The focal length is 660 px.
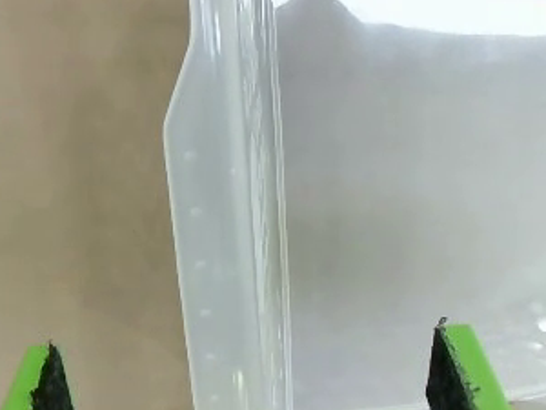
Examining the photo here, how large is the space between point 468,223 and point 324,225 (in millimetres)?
48

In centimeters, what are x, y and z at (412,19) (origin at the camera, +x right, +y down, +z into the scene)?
(4.1, -5.3, 18.4)

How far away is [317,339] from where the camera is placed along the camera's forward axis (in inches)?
8.28

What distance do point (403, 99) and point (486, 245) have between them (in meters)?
0.057

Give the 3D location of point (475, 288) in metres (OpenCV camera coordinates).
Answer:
(0.068, 0.028, 0.213)

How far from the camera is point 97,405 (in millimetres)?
210

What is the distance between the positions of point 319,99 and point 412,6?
3.9 centimetres

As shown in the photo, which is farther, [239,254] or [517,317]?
[517,317]

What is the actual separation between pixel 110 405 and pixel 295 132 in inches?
4.31

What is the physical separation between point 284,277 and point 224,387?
75 millimetres

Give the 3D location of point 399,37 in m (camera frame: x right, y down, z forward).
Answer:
(0.037, -0.048, 0.185)

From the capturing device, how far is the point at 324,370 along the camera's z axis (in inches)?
8.49

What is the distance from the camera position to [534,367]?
9.07 inches

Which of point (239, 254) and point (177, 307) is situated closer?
point (239, 254)

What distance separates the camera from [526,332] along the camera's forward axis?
224 millimetres

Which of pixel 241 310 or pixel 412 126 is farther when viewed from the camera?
pixel 412 126

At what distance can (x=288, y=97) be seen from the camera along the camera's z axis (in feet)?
0.604

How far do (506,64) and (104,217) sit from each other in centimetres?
13.1

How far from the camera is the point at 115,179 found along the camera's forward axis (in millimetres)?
186

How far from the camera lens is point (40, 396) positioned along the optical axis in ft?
0.405

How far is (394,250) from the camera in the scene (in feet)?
0.668
